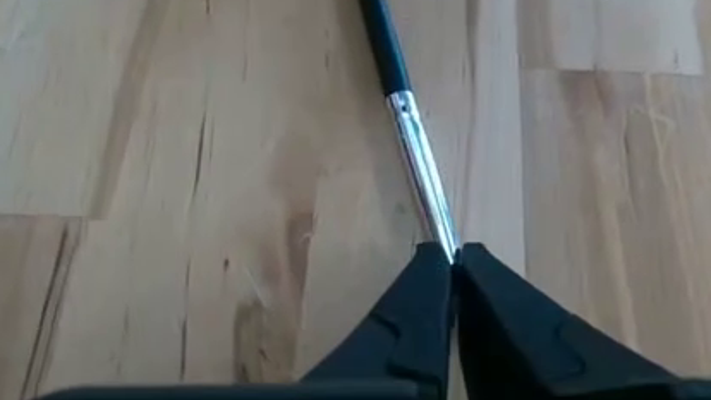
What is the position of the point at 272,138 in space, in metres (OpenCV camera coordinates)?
(-0.016, -0.012, 0.110)

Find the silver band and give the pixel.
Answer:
[421, 177]

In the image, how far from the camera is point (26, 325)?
10.1 cm

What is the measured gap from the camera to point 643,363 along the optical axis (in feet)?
0.20

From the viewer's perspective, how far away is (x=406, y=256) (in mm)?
101

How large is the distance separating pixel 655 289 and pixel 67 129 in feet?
0.38

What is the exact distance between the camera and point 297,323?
0.324ft

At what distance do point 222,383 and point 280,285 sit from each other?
0.02 m

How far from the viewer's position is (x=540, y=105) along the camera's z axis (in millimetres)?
109

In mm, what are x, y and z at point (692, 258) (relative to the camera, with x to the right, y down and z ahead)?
(62, 11, 97)

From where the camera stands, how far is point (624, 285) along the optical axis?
0.10m

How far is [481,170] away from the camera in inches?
4.14

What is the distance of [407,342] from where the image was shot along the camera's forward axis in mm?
67

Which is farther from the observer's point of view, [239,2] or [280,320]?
[239,2]

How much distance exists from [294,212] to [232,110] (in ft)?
0.08

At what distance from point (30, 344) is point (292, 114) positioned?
0.198 feet

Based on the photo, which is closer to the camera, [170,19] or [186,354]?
[186,354]

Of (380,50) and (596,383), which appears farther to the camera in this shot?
(380,50)
